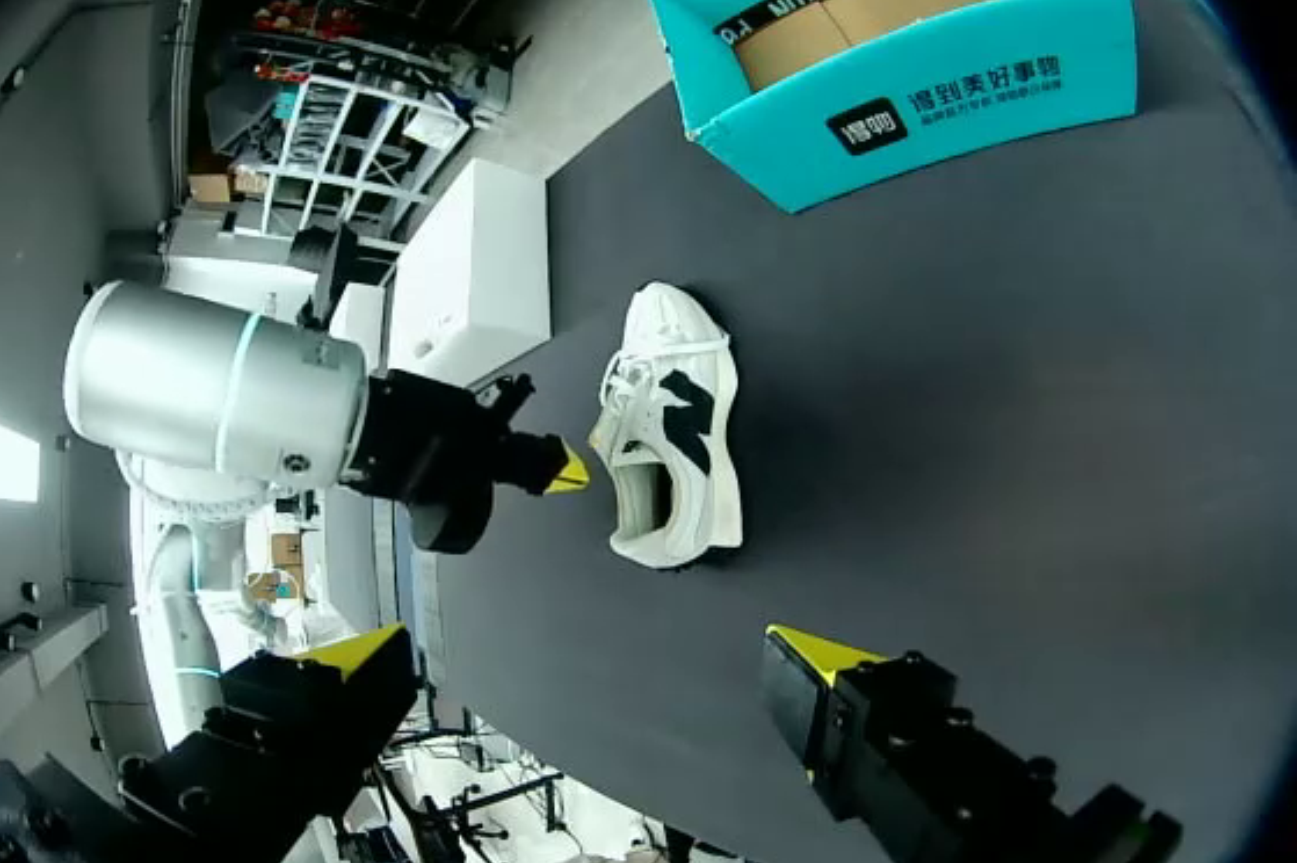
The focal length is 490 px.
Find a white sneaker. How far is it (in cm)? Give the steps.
Location: (671, 379)
Edge pixels: (594, 427), (724, 423)
Apparent size = √((724 − 594)² + (427 − 423)²) = 130 px
Physical size ≈ 12.6 cm
Depth = focal length × physical size / apparent size = 490 × 12.6 / 130 = 47.5 cm
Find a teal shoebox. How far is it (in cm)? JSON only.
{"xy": [845, 105], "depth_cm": 24.8}
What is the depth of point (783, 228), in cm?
41.4
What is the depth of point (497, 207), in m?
0.67
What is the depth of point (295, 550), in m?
3.87
